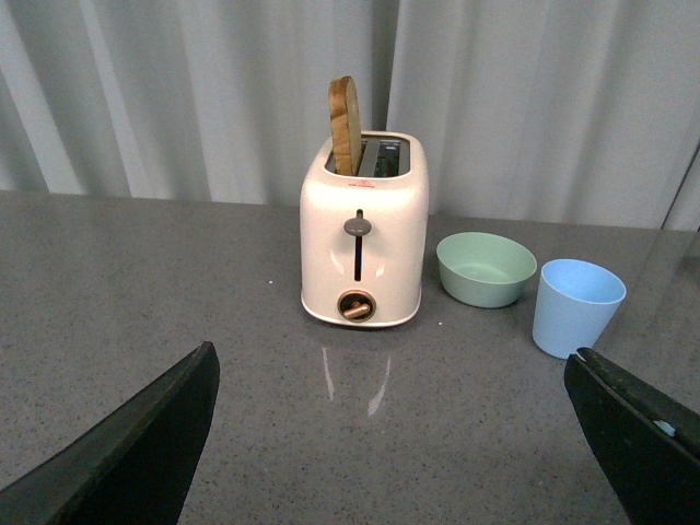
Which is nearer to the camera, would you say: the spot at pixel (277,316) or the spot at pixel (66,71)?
The spot at pixel (277,316).
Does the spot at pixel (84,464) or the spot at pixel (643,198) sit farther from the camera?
The spot at pixel (643,198).
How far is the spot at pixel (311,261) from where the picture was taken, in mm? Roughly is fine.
Around 437 mm.
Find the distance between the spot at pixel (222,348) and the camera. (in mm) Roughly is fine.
Around 450 mm.
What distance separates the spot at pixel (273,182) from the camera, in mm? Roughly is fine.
Around 750 mm.
